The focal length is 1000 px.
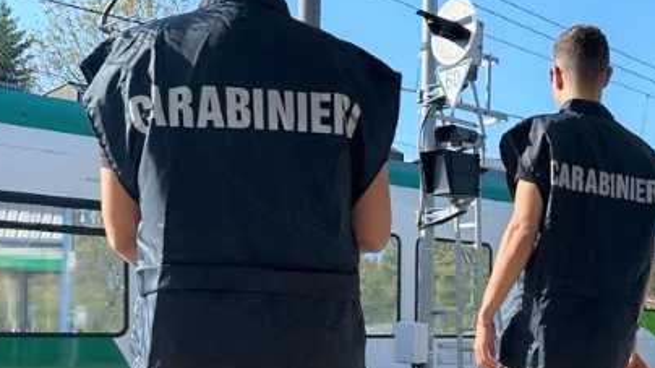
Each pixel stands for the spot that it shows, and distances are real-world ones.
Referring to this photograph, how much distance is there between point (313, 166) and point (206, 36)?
1.04 feet

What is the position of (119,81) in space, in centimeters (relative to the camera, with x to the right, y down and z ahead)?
(-39, -19, 193)

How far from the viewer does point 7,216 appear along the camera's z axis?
344 inches

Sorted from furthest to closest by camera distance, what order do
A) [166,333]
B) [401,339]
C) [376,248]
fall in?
[401,339]
[376,248]
[166,333]

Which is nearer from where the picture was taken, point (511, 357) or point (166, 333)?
point (166, 333)

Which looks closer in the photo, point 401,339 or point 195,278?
point 195,278

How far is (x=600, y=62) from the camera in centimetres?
323

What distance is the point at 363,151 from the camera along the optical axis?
1.98 metres

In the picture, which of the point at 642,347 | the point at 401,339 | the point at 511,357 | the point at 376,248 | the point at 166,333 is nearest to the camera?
the point at 166,333

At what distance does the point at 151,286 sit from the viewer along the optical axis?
72.7 inches

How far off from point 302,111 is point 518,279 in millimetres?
1443

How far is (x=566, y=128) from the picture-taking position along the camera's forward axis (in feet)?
10.0

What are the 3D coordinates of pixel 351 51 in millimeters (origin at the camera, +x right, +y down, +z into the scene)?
(48, -267, 2007)

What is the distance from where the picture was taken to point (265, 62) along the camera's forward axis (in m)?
1.89

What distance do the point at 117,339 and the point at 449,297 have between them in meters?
4.72

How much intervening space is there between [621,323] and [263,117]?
5.45 feet

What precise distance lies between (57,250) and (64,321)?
628 millimetres

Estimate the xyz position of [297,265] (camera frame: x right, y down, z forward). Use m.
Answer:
(-0.05, 0.15, 1.84)

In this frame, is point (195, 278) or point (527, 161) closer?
point (195, 278)

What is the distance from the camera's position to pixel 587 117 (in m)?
3.13

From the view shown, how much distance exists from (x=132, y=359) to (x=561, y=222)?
58.9 inches

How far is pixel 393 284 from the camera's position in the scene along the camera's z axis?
11.4 m

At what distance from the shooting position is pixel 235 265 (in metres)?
1.81
